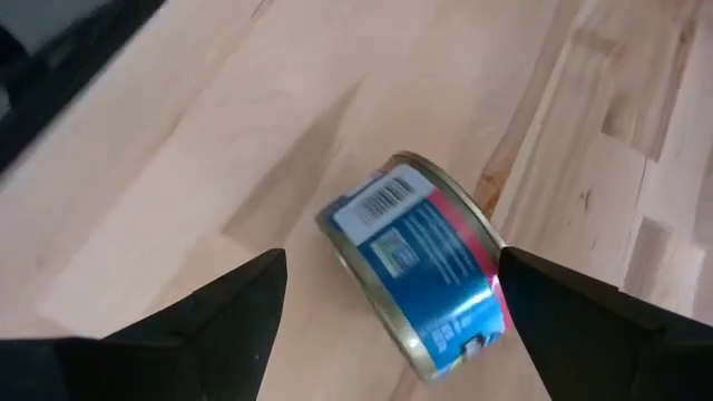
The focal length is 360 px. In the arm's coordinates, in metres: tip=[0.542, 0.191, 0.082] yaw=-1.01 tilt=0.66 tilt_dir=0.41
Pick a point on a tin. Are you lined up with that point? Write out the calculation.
Tin: pixel (418, 267)
Where the gripper would land, going straight down: (397, 263)
Offset right in the picture: about 0.006 m
Offset up in the picture: about -0.001 m
Picture right, in the arm's axes = (cos(yaw), sin(yaw)) = (cos(-1.01), sin(-1.01)) = (0.532, -0.847)
Picture up, in the arm's axes = (-sin(yaw), cos(yaw)) = (0.847, 0.532)
Move = offset right * picture right + offset up * picture up = 0.006 * (0.532, -0.847) + (-0.001) * (0.847, 0.532) = (0.002, -0.006) m
Target = tip + move = (0.542, 0.191) + (0.002, -0.006) = (0.544, 0.185) m
Distance to move = sqrt(0.002^2 + (-0.006)^2) = 0.006 m
Lined up (within 0.02 m)? 0.006 < 0.02, so yes
